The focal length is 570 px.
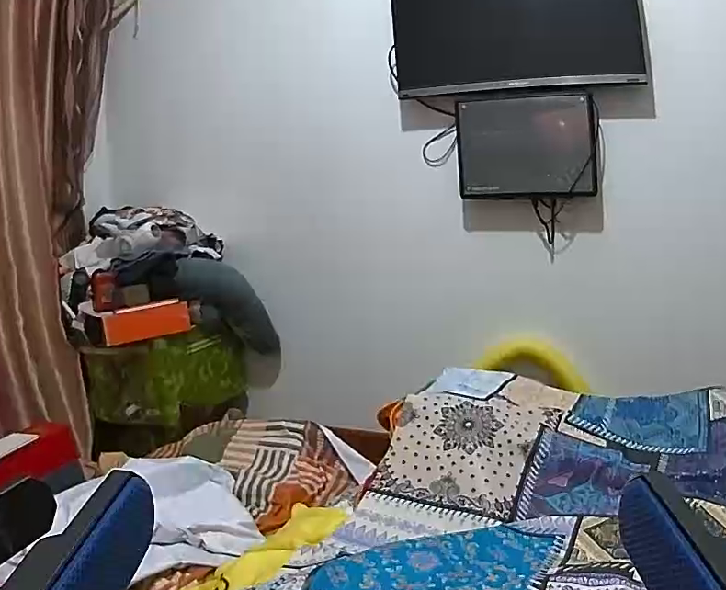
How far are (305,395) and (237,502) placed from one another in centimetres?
97.4

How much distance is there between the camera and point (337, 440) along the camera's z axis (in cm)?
124.9

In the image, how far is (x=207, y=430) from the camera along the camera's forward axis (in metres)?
1.403

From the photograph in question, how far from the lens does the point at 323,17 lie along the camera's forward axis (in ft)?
5.799

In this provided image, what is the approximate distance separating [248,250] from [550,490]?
59.18 inches

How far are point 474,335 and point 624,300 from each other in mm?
476

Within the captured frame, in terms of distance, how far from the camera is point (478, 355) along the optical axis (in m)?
1.741

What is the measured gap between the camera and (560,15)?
1.392 meters

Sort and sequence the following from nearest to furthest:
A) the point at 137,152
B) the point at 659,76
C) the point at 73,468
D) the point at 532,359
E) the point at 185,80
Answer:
1. the point at 73,468
2. the point at 659,76
3. the point at 532,359
4. the point at 185,80
5. the point at 137,152

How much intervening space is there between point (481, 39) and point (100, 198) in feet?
5.466

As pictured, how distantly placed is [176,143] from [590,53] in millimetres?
1538

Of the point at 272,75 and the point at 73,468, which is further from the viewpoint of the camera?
the point at 272,75

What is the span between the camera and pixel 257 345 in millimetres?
1971

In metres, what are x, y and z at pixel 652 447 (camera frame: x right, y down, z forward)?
(0.476, 0.247, 0.826)

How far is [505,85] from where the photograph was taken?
1.494 m

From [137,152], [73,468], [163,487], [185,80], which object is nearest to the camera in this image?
[163,487]

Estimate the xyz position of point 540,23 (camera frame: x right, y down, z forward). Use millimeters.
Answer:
(493, -772, 1418)

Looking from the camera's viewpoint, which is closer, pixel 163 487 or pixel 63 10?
pixel 163 487

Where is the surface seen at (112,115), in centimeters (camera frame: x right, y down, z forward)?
(-110.0, -79.7, 224.1)

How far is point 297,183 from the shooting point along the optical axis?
1.909 m

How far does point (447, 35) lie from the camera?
5.052 ft

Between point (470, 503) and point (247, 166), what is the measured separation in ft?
5.073
